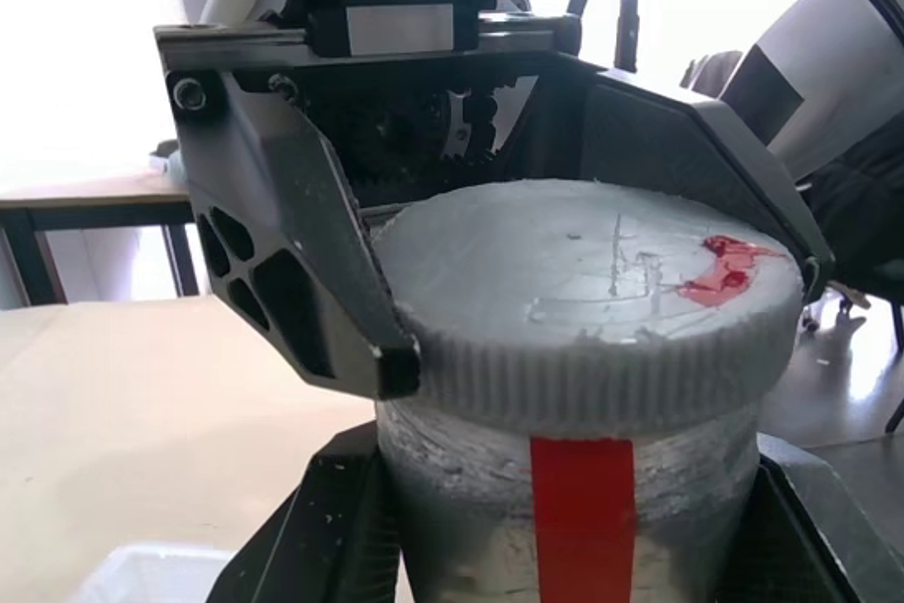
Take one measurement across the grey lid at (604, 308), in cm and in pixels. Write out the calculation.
Actual size ≈ 3.9 cm
Endpoints: (399, 308), (799, 308)
Size in pixels = 799 − 399 = 400 px
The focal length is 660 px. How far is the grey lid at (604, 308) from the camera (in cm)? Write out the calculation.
Distance = focal length × actual size / size in pixels = 660 × 3.9 / 400 = 6.4 cm
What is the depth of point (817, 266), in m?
0.078
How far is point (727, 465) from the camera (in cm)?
6.8
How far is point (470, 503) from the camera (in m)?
0.067
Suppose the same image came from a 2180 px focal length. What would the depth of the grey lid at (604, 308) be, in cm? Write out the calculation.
Distance = focal length × actual size / size in pixels = 2180 × 3.9 / 400 = 21.3 cm
